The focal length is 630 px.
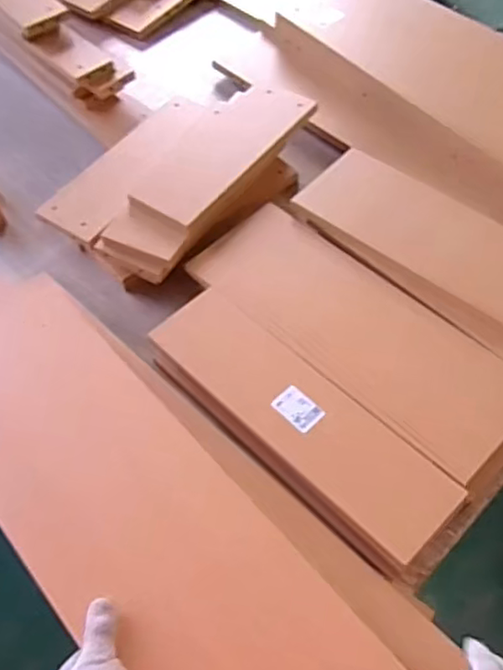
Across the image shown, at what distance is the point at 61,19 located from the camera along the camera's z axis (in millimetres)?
1200

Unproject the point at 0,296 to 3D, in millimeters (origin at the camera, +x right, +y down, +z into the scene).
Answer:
(-364, -55, 934)

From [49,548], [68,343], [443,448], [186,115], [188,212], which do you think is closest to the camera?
[49,548]

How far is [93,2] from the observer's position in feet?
4.370

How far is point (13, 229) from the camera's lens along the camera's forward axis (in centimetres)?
108.0

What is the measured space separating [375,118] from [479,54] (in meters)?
0.212

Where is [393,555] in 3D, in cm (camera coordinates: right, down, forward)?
(15.8, 24.5, 67.6)

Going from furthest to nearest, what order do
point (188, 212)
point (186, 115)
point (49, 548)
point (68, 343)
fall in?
point (186, 115)
point (188, 212)
point (68, 343)
point (49, 548)

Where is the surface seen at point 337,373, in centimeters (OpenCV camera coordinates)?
(11.4, 5.2, 82.3)

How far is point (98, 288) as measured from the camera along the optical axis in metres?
0.972

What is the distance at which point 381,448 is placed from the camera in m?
0.759

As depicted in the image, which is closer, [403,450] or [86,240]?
[403,450]

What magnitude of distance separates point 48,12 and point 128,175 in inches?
16.44

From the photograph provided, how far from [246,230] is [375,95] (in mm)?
418

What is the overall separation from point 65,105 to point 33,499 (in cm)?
81.8

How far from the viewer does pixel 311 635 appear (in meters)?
0.604

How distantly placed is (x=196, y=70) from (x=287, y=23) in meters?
0.205

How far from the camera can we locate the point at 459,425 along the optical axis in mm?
757

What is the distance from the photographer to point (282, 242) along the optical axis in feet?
3.069

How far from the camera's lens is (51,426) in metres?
0.751

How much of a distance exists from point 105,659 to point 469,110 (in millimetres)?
997

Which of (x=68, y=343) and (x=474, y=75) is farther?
(x=474, y=75)

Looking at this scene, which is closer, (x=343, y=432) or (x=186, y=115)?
(x=343, y=432)
